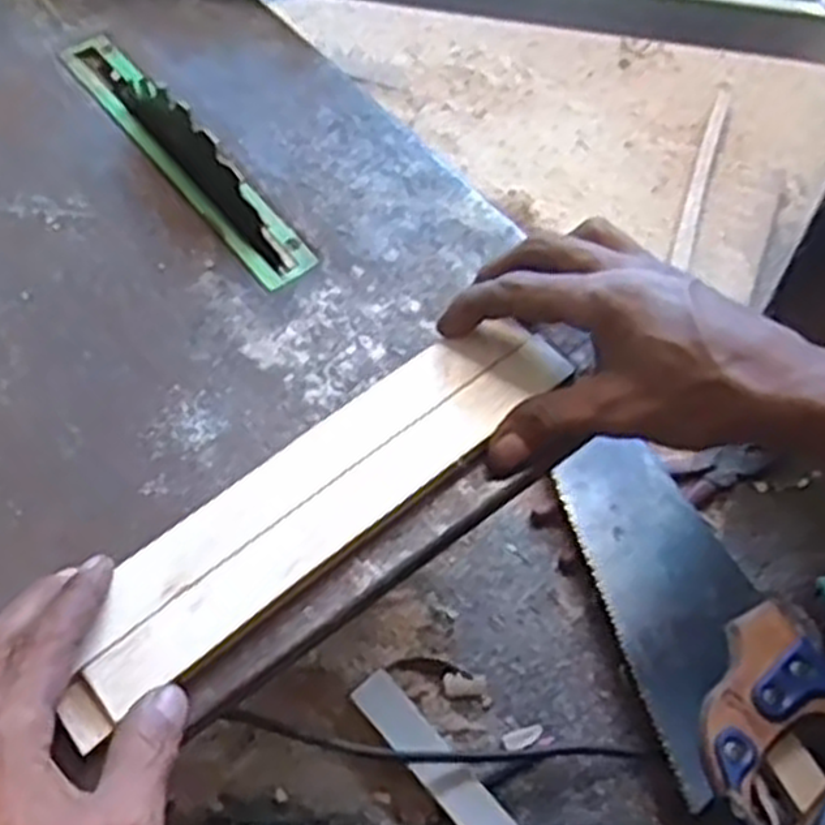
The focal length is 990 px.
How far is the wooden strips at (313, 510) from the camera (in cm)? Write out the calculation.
Endpoints: (59, 719), (549, 343)
True span ≈ 26.5 cm
Span in the image = √((549 − 59)² + (719 − 343)²) = 618 px
Distance from the camera = focal length × true span ÷ span in the image = 990 × 26.5 ÷ 618 = 42.5 cm
